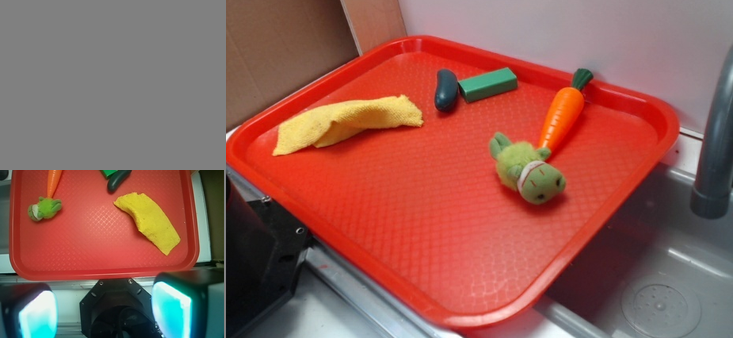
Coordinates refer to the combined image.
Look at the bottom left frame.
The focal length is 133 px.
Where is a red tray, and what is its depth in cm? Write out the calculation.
Position in the image: (104, 263)
Opposite edges: (10, 214), (195, 214)
Size in pixels = 195 - 10 = 185 px
Real size ~ 39.5 cm
Distance from the camera = focal length * real size / size in pixels = 133 * 39.5 / 185 = 28.4 cm
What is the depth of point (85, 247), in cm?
27.5
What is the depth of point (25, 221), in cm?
27.5
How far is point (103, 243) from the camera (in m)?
0.28
